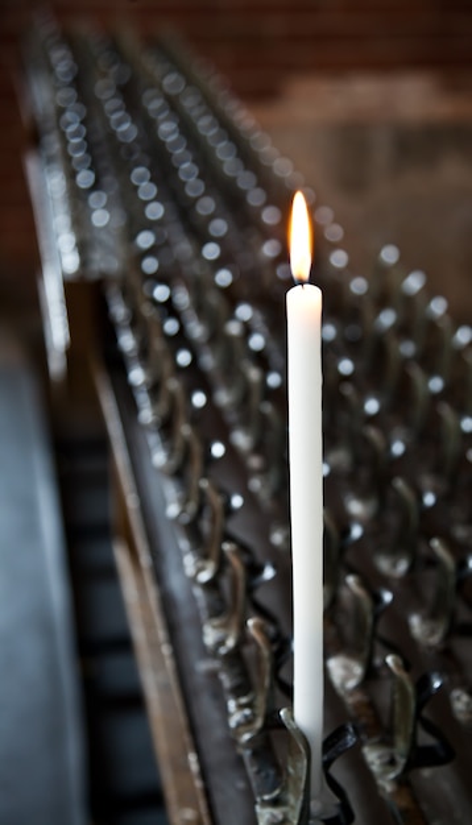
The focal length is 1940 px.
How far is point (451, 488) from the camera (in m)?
0.95
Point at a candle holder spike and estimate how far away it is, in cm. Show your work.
Location: (408, 729)
Edge pixels: (390, 788), (400, 656)
Apparent size = sqrt((400 - 390)**2 + (788 - 656)**2) = 132 px
Physical size ~ 5.2 cm
Depth = focal length * physical size / apparent size = 1940 * 5.2 / 132 = 76.4 cm
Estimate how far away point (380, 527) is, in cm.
93.4
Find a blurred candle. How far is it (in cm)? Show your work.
Location: (307, 483)
Edge pixels: (297, 193), (313, 794)
Apparent size = sqrt((313 - 297)**2 + (794 - 193)**2) = 601 px
Physical size ~ 21.1 cm
Depth = focal length * physical size / apparent size = 1940 * 21.1 / 601 = 68.1 cm
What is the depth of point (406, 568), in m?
0.89
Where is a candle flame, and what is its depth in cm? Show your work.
Location: (299, 239)
Edge pixels: (299, 191), (302, 281)
Apparent size = sqrt((302 - 299)**2 + (281 - 191)**2) = 90 px
Physical size ~ 3.4 cm
Depth = focal length * physical size / apparent size = 1940 * 3.4 / 90 = 73.3 cm
